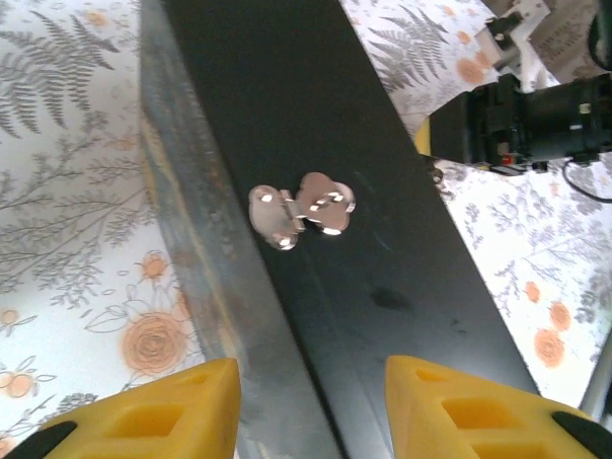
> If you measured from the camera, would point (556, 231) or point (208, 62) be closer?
point (208, 62)
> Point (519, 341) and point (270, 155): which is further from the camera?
point (519, 341)
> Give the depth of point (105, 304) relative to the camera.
10.5 in
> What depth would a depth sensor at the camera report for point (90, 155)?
11.6 in
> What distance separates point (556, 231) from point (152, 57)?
17.7 in
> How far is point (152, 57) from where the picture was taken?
7.0 in
